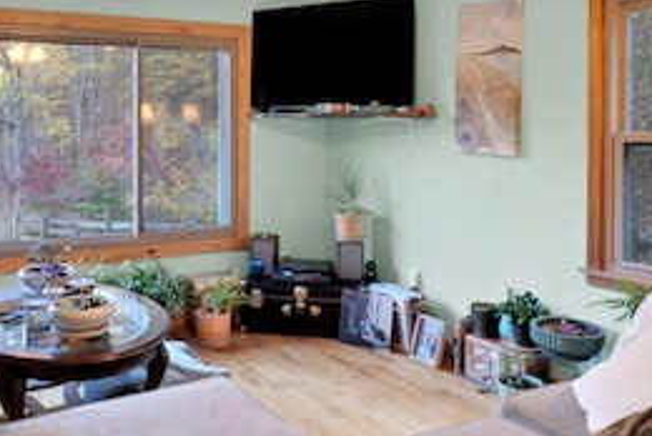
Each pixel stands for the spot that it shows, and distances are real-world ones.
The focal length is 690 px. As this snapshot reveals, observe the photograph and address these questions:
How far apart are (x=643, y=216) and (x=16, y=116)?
3413 millimetres

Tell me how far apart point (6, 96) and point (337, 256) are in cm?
231

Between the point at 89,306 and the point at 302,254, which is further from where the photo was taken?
the point at 302,254

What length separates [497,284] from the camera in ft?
12.9

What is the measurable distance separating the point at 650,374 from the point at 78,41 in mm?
3451

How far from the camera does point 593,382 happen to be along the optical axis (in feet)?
7.12

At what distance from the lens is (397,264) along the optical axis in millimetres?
4552

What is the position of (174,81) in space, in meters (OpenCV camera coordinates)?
(-1.04, -0.93, 4.45)

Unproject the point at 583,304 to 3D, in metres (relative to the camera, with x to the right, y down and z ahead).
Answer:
(1.19, 0.39, 3.54)

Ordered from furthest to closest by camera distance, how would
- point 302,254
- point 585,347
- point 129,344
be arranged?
point 302,254
point 585,347
point 129,344

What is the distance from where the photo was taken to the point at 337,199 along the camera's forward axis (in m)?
5.03

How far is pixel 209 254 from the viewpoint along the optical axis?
466cm

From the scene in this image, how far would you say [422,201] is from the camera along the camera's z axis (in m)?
4.33

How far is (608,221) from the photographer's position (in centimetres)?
345

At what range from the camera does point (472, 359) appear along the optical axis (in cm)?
382

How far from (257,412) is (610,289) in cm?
200

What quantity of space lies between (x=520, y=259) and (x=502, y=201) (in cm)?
31

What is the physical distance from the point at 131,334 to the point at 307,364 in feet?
4.76

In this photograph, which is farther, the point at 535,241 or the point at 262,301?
the point at 262,301

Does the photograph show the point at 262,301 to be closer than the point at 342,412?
No

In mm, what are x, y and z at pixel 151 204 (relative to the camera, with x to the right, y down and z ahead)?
(-1180, -102, 4484)

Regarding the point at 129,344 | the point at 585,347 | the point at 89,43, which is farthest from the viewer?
the point at 89,43

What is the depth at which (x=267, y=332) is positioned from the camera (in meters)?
4.53
